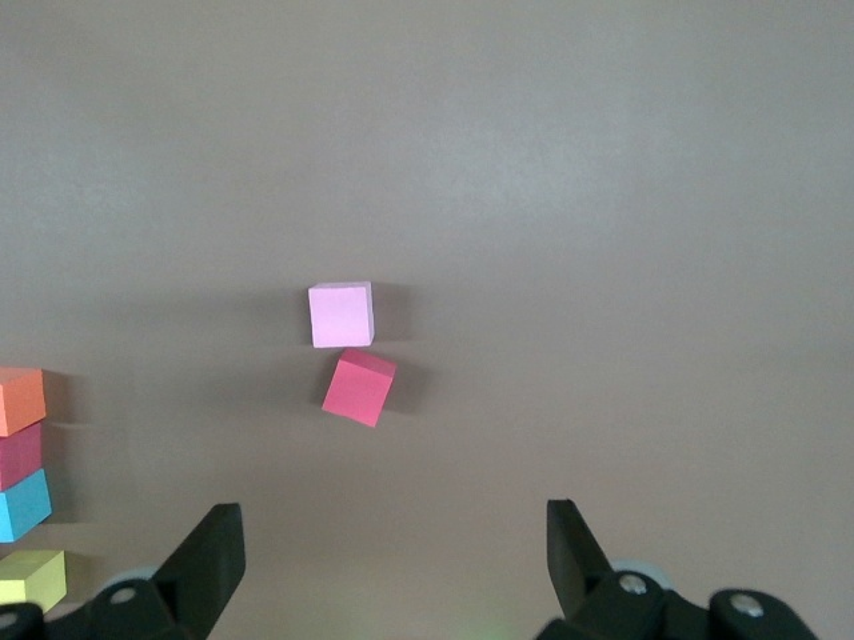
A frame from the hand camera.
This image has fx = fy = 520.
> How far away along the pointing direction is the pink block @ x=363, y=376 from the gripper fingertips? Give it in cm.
37.9
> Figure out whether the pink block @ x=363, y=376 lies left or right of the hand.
left
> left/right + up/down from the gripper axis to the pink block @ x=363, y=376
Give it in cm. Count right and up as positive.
(-5.5, -4.2)
